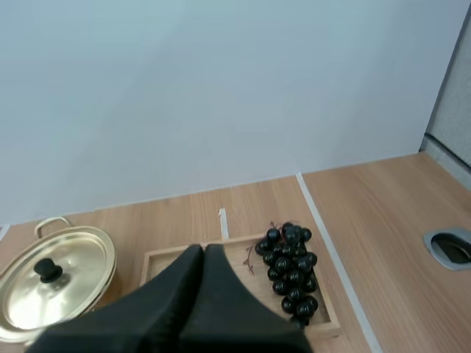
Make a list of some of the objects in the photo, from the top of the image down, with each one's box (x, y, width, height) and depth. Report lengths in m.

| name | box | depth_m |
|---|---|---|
| gold cooking pot | [0, 217, 116, 126] | 0.386 |
| black grape bunch | [255, 222, 63, 107] | 0.391 |
| wooden tray | [140, 235, 201, 105] | 0.344 |

